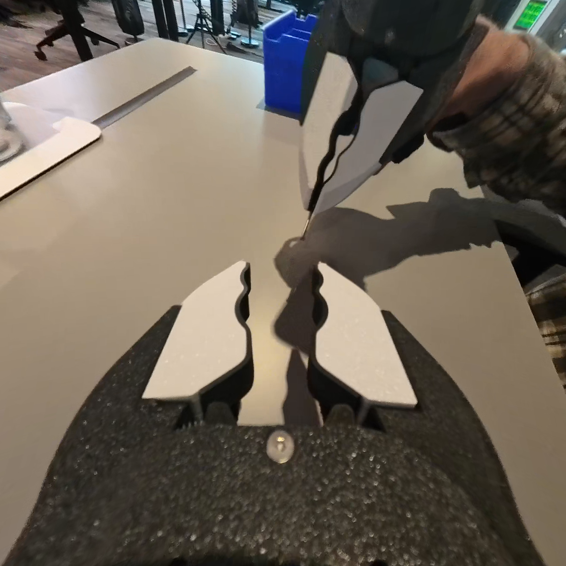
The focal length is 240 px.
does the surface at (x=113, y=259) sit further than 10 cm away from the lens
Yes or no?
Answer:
Yes.
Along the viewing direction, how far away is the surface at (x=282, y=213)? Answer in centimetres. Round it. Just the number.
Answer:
29
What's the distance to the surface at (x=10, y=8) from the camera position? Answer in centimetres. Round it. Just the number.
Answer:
257
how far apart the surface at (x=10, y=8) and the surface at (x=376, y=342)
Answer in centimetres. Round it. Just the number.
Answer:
490
